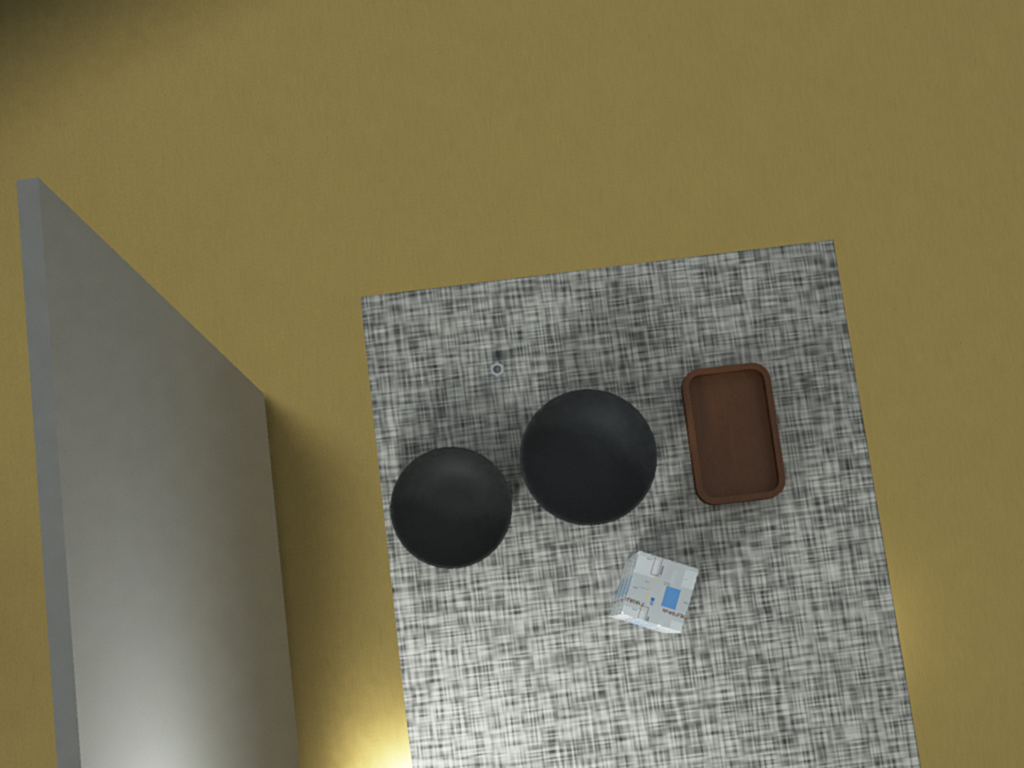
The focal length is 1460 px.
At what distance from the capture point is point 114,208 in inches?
101.00

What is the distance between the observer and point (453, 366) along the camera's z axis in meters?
1.85

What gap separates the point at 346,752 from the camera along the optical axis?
2409mm

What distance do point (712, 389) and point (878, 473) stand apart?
0.76m

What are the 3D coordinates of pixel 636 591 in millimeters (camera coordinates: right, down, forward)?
(137, 228, 1606)

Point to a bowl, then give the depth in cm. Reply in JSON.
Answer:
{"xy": [588, 457], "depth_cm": 182.9}

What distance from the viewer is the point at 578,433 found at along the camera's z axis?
6.015ft

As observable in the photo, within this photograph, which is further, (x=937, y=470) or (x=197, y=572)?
(x=937, y=470)

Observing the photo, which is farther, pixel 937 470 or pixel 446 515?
pixel 937 470

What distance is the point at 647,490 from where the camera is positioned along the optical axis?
177.1cm

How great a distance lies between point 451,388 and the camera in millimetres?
1848

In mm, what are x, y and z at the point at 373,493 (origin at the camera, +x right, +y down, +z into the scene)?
(-235, 185, 2481)

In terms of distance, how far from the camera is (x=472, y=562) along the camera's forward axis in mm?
1768

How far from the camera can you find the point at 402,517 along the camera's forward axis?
1800 millimetres

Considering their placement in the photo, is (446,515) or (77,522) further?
(446,515)

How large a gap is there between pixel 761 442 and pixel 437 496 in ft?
1.35

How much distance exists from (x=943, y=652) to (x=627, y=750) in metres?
0.88

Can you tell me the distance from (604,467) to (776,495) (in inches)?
8.44

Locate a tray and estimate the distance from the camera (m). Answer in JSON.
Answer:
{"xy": [733, 434], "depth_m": 1.835}
